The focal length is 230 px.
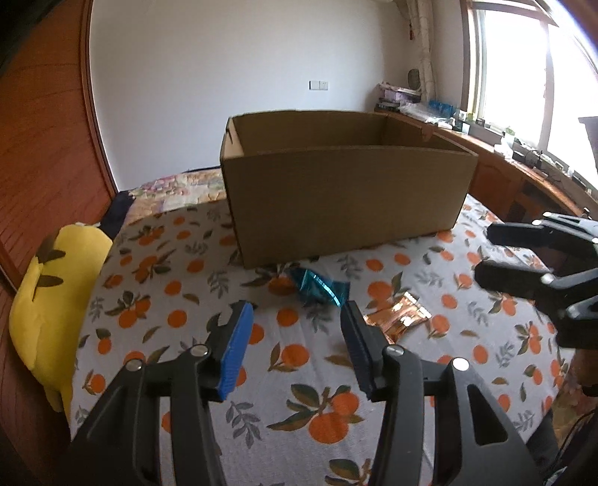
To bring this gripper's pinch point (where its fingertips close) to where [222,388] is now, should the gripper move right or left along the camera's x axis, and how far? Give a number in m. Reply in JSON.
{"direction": "left", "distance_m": 0.025}

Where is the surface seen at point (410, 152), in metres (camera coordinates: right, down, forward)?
(0.107, -0.090, 0.184)

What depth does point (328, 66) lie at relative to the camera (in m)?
1.493

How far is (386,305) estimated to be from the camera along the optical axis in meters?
0.200

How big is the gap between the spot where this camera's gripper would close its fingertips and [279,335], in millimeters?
64

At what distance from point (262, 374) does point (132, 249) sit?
250mm

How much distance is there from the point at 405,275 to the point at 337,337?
0.106m

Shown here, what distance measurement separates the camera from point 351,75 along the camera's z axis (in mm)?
1586

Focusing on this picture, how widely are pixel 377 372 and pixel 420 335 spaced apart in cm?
13.7

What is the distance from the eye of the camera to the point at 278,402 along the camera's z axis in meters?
0.137

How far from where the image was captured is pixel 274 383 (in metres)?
0.149

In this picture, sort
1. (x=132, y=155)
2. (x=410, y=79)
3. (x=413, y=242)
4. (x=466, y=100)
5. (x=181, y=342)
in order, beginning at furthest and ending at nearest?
1. (x=410, y=79)
2. (x=132, y=155)
3. (x=466, y=100)
4. (x=413, y=242)
5. (x=181, y=342)

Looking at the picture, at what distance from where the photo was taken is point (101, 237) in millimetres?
364

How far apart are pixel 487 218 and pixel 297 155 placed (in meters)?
0.386

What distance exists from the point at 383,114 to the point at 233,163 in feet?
1.179

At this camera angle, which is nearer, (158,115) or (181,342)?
(181,342)

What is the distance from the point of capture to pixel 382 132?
0.391 metres

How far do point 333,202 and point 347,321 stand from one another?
0.413ft

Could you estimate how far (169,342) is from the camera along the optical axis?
0.553ft

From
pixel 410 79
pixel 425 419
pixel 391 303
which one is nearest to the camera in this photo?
pixel 425 419

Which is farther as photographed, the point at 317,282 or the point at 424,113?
the point at 424,113

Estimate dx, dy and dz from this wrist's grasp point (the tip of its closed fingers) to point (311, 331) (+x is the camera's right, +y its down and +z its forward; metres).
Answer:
(0.012, 0.035, 0.053)

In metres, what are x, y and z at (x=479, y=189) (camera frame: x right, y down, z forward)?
(1.136, -0.366, 1.068)

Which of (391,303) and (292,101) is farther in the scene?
(292,101)

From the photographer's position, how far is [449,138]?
117.7 centimetres

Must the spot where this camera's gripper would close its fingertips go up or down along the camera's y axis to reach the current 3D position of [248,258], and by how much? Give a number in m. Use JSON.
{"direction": "up", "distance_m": 0.025}

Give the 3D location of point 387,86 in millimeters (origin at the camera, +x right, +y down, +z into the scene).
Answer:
(822, -1479, 1607)
